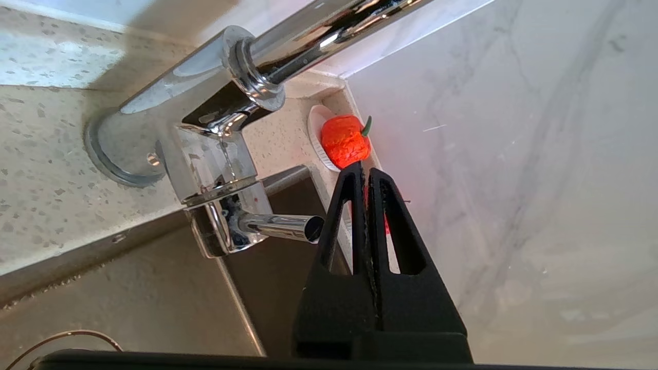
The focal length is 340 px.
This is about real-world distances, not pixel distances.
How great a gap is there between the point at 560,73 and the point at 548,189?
0.511 ft

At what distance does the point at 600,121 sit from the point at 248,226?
47.2cm

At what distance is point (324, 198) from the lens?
456 mm

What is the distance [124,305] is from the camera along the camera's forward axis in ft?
1.24

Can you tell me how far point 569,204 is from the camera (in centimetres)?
45.9

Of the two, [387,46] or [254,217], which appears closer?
[254,217]

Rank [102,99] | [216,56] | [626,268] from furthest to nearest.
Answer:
[626,268], [102,99], [216,56]

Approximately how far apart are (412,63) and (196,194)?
0.42 meters

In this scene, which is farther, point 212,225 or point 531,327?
point 531,327

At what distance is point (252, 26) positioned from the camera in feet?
0.86

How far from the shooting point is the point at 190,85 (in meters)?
0.18

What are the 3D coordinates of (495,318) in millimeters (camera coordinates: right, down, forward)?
(257, 205, 527)

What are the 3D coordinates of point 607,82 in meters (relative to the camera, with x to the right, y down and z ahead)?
(0.346, -0.136, 0.419)

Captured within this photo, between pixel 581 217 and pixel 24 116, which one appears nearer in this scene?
pixel 24 116

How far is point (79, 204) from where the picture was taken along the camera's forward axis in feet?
0.58

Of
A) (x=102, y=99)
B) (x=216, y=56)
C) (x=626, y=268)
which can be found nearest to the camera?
(x=216, y=56)

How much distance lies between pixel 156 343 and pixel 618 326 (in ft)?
2.01

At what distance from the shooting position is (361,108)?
0.55 m

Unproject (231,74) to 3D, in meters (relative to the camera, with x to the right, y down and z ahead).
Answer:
(-0.052, -0.058, 0.168)

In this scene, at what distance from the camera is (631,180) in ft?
1.40

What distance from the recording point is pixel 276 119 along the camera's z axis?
41.2 centimetres

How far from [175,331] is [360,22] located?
0.42 m

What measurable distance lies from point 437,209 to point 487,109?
0.17m
